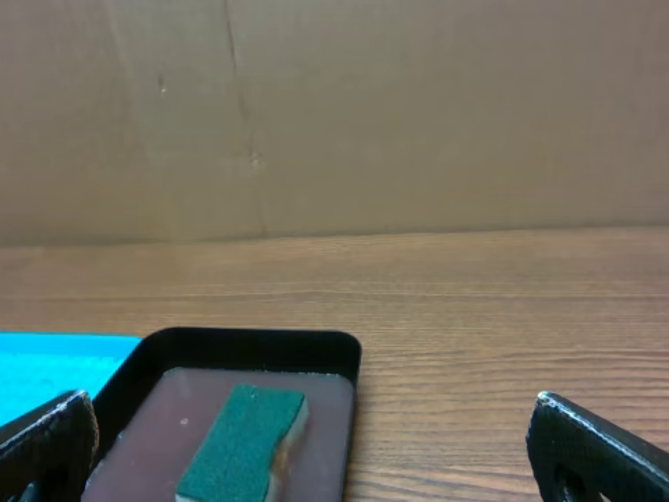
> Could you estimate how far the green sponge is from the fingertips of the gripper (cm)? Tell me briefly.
20.3 cm, roughly.
